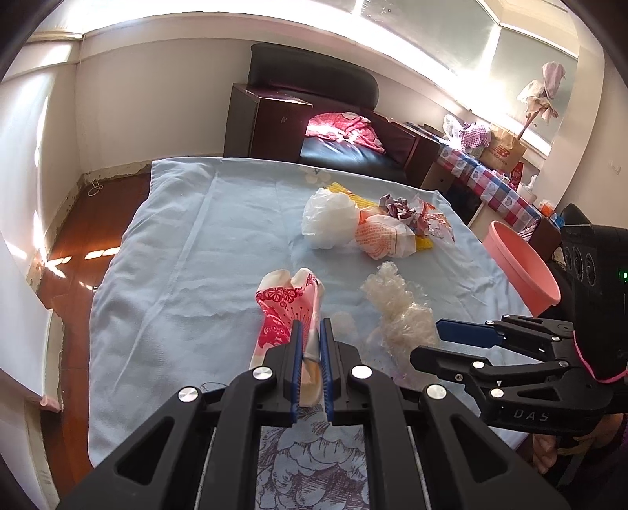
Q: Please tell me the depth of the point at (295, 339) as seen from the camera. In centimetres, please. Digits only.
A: 10
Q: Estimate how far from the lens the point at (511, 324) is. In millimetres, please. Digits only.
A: 142
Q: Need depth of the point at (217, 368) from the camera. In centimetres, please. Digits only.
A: 14
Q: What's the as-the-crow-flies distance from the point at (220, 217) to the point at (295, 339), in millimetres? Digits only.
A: 193
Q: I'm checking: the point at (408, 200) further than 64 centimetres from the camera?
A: no
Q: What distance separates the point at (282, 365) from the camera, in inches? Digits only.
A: 3
